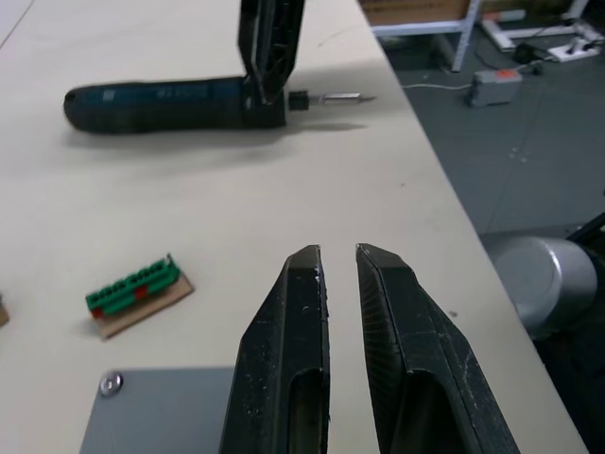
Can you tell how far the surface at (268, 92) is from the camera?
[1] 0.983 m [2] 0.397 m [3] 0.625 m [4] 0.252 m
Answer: [4] 0.252 m
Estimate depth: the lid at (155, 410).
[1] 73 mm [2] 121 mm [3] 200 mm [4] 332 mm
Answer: [2] 121 mm
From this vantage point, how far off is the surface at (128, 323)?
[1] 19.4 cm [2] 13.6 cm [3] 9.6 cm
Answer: [1] 19.4 cm
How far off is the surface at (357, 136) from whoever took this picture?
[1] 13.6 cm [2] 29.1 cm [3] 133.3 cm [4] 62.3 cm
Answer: [2] 29.1 cm
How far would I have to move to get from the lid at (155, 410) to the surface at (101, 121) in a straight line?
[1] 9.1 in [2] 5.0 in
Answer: [1] 9.1 in
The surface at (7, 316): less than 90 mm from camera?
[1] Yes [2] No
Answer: [2] No
